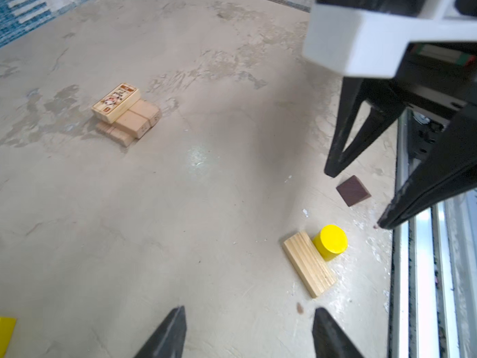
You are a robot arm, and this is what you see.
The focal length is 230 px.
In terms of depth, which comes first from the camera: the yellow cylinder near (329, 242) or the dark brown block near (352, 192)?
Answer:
The yellow cylinder.
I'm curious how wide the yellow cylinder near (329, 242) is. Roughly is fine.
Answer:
Roughly 3 centimetres.
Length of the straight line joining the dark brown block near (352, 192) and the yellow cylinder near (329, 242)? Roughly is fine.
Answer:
Roughly 9 centimetres.
